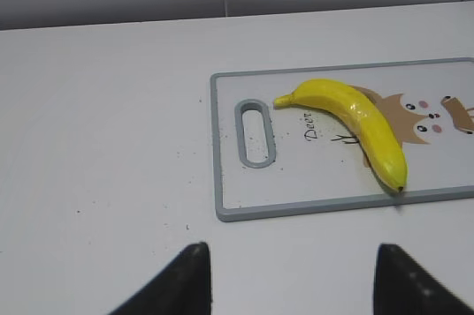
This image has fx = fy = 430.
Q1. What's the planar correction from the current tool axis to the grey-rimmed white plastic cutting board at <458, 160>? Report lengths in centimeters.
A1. 18.3 cm to the right, 9.3 cm down

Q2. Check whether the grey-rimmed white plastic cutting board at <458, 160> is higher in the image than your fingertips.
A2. Yes

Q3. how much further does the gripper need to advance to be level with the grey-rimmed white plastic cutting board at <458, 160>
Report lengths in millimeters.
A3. Around 344 mm

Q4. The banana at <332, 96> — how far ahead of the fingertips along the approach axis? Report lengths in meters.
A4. Around 0.391 m

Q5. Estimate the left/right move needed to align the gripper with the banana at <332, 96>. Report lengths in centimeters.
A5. 5.0 cm to the right

